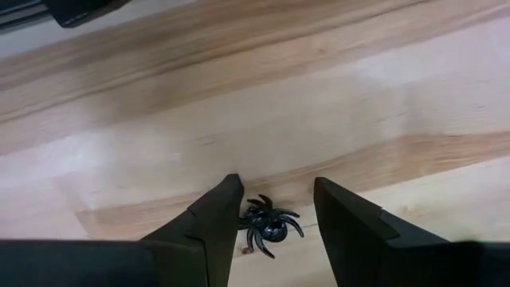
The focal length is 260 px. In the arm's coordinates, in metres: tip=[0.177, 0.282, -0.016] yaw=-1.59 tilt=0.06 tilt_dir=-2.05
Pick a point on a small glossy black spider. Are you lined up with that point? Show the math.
Small glossy black spider: pixel (266, 223)
Where the gripper would land: (280, 190)
Offset right in the picture ≈ -0.006 m
Offset up in the picture ≈ -0.011 m
Picture right, in the arm's axes = (cos(yaw), sin(yaw)) = (cos(-1.59), sin(-1.59)) = (-0.019, -1.000)
Picture up, in the arm's axes = (-sin(yaw), cos(yaw)) = (1.000, -0.019)
Move = offset right * picture right + offset up * picture up = -0.006 * (-0.019, -1.000) + (-0.011) * (1.000, -0.019) = (-0.011, 0.006) m
New position = tip + move = (0.177, 0.282) + (-0.011, 0.006) = (0.166, 0.288) m
Length of the move = sqrt((-0.011)^2 + 0.006^2) = 0.013 m
Lined up (within 0.02 m)? 0.013 < 0.02, so yes
